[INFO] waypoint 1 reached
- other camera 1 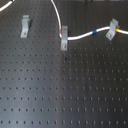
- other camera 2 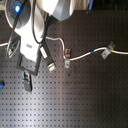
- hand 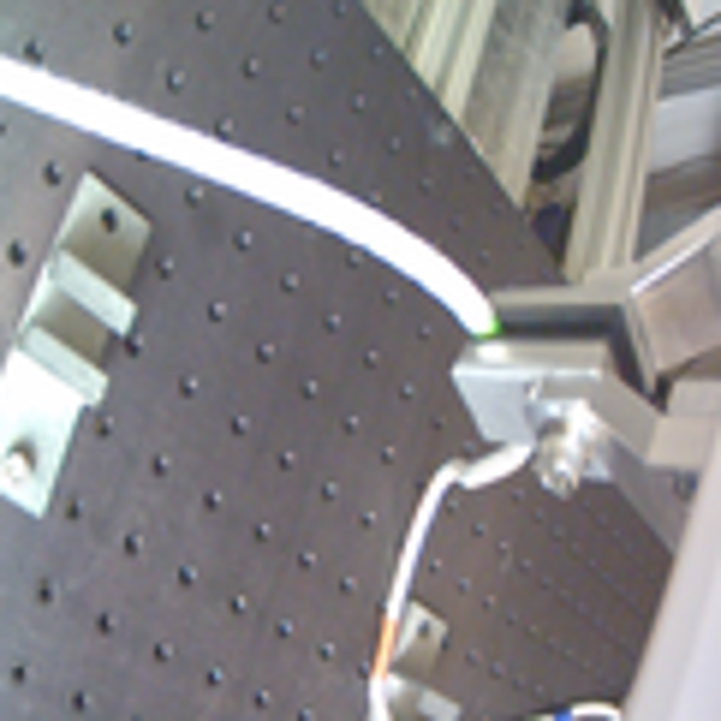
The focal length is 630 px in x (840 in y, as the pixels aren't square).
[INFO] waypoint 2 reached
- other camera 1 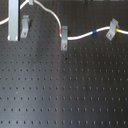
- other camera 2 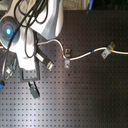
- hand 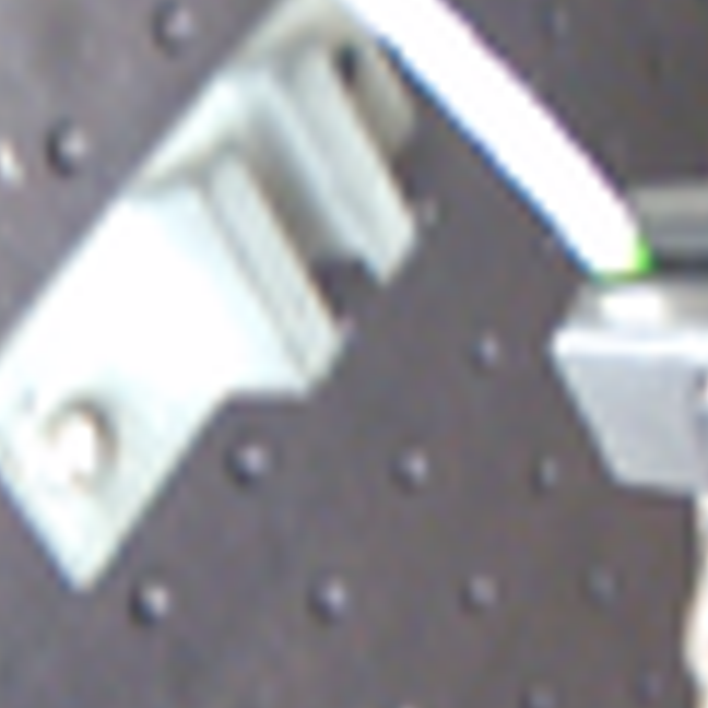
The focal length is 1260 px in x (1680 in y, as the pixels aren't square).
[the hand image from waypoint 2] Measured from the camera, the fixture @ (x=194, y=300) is 193 mm away.
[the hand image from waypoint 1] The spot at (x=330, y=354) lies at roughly 277 mm from the camera.
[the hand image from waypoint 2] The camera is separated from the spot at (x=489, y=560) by 240 mm.
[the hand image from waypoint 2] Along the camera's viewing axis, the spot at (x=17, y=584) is 183 mm out.
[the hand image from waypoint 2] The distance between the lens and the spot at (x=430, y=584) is 231 mm.
